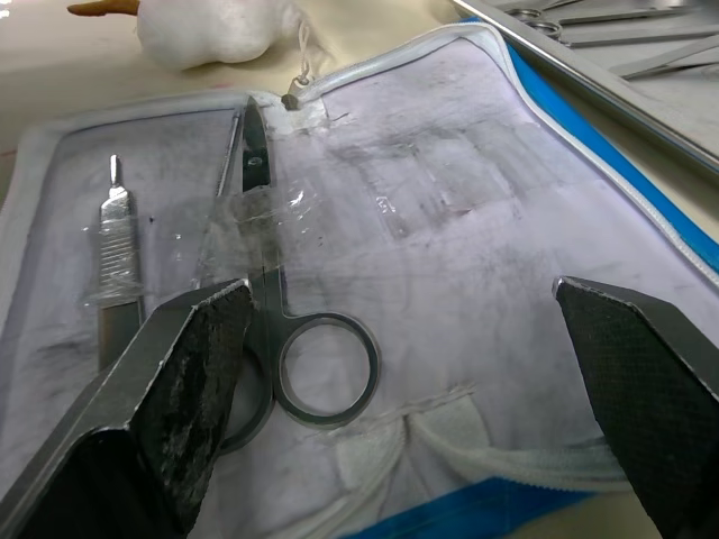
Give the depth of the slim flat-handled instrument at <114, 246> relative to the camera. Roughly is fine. About 4 inches from the camera.
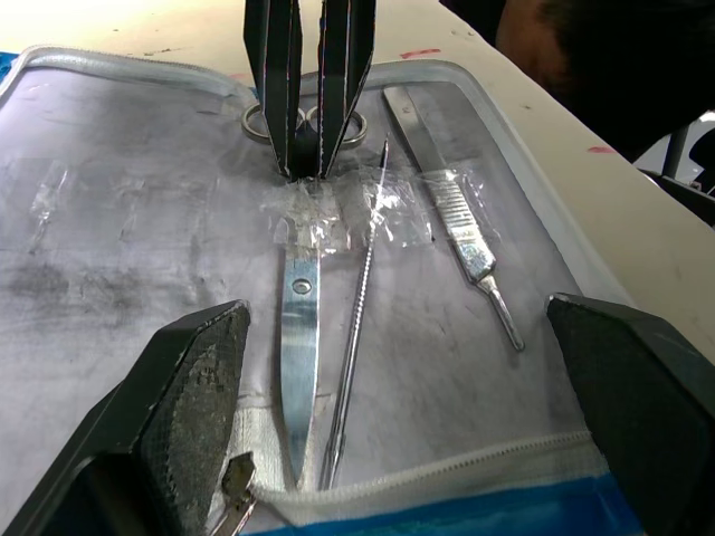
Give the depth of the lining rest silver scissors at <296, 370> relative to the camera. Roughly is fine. About 4 inches from the camera.
